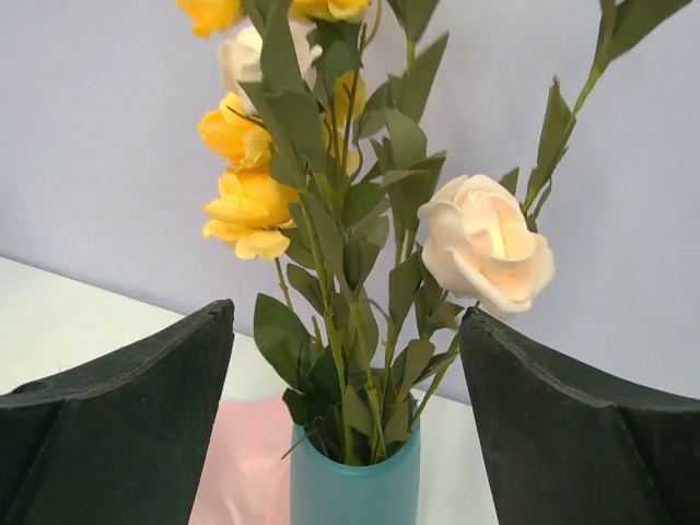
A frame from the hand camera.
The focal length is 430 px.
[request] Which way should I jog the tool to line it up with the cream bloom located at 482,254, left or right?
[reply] Right.
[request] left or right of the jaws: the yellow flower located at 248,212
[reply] Left.
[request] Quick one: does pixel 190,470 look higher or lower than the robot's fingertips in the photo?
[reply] Pixel 190,470 is lower in the photo.
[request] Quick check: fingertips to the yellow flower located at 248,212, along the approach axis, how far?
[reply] Still 7.8 cm.
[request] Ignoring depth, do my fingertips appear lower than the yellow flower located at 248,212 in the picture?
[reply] Yes.
